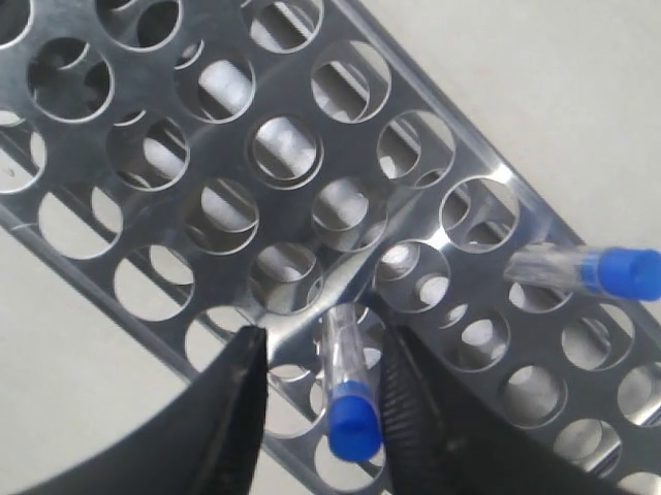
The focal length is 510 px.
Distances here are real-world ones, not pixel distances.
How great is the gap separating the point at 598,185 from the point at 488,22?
9.0cm

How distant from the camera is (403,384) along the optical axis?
96 millimetres

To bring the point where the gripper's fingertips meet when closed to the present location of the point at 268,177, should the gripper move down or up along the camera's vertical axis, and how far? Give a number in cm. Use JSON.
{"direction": "up", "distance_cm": 4.5}

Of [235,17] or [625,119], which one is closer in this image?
[235,17]

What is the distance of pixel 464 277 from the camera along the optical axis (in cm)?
14.7

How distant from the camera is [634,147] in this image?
0.235 metres

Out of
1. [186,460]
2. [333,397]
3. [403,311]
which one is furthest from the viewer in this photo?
[403,311]

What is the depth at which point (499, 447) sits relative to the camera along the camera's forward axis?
0.233 ft

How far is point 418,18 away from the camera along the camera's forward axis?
0.221 m

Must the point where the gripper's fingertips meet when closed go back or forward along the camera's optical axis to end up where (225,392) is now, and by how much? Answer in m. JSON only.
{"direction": "back", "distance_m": 0.035}

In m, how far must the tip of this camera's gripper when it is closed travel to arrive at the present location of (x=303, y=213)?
0.042

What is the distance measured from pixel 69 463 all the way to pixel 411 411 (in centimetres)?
21.6

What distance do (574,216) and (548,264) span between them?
0.118 metres

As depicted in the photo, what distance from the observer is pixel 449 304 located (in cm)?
14.9

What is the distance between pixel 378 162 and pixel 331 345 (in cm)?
5.3

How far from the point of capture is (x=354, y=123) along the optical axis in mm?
139

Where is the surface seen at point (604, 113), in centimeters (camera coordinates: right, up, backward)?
(12.4, 5.1, -23.2)

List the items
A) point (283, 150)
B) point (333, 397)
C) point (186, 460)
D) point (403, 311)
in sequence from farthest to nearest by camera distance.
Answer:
point (283, 150) → point (403, 311) → point (333, 397) → point (186, 460)

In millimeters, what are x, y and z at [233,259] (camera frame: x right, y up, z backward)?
(-27, -9, -143)

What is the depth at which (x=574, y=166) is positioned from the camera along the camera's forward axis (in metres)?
0.235

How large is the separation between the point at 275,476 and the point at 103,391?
91 millimetres

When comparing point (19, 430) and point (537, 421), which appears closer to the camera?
point (537, 421)

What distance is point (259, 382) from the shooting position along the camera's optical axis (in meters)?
0.102

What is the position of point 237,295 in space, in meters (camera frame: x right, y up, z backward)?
(-0.026, -0.020, -0.144)

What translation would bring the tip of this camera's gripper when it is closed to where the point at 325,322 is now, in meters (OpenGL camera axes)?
(0.000, 0.004, -0.027)

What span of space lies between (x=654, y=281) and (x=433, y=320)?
5.7 cm

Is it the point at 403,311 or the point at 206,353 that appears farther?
the point at 206,353
